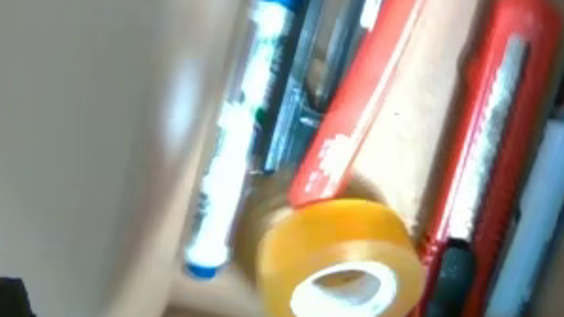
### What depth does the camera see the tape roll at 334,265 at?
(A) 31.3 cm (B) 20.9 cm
(B) 20.9 cm

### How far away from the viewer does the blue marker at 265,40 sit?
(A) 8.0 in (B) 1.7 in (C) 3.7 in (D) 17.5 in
(A) 8.0 in

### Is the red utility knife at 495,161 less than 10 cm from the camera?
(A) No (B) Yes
(A) No

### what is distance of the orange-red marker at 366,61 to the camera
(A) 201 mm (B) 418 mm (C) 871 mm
(A) 201 mm

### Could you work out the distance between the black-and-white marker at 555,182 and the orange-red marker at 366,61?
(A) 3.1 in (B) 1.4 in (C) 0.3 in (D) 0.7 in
(A) 3.1 in

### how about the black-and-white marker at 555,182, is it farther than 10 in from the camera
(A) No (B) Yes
(A) No

